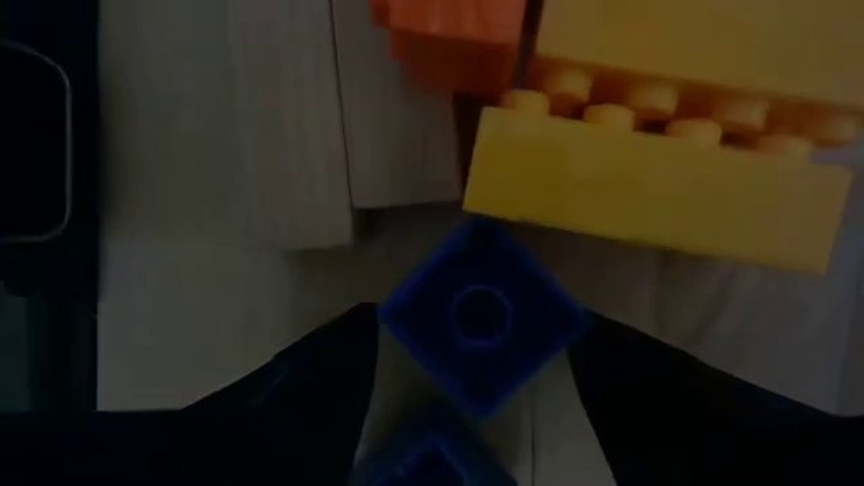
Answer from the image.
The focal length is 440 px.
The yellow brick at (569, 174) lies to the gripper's right.
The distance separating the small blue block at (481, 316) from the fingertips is 19 millimetres.
